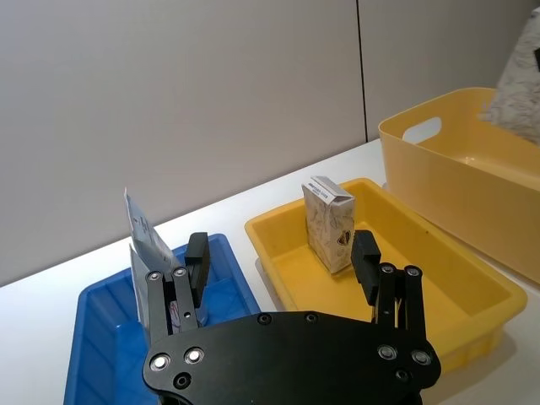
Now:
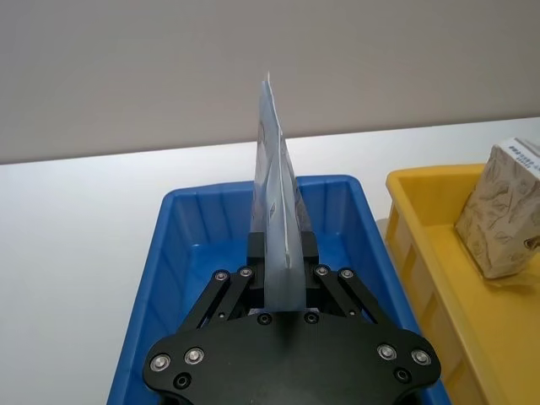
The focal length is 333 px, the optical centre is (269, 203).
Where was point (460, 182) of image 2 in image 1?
[295, 214]
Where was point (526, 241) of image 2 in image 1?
[337, 241]
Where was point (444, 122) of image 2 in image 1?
[297, 168]
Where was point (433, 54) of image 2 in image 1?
[266, 126]
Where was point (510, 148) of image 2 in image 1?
[309, 184]
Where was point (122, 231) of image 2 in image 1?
[51, 337]
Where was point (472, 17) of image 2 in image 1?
[281, 97]
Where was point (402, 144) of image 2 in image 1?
[269, 194]
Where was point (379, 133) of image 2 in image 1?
[251, 190]
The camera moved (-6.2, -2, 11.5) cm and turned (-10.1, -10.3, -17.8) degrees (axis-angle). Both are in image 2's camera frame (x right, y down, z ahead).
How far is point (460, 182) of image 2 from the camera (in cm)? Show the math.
Match in image 1: (295, 214)
Lens distortion: small
Corrected for the turn = (295, 214) rotated by (10.1, 10.3, 17.8) degrees = (361, 172)
Parallax in x = 361 - 460 = -99 px
Pixels from centre = 361 - 269 = 92 px
Depth = (focal length * move right - pixels from centre * move ahead) / parallax = (333 * (-6.2) - 92 * 11.5) / (-99) = (-2064.6 - 1058) / (-99) = -3122.6 / (-99) = 31.5 cm
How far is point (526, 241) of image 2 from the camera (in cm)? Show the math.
Match in image 1: (337, 241)
Lens distortion: small
Corrected for the turn = (337, 241) rotated by (10.1, 10.3, 17.8) degrees = (394, 213)
Parallax in x = 394 - 526 = -132 px
Pixels from centre = 394 - 269 = 125 px
Depth = (focal length * move right - pixels from centre * move ahead) / parallax = (333 * (-6.2) - 125 * 11.5) / (-132) = (-2064.6 - 1437.5) / (-132) = -3502.1 / (-132) = 26.5 cm
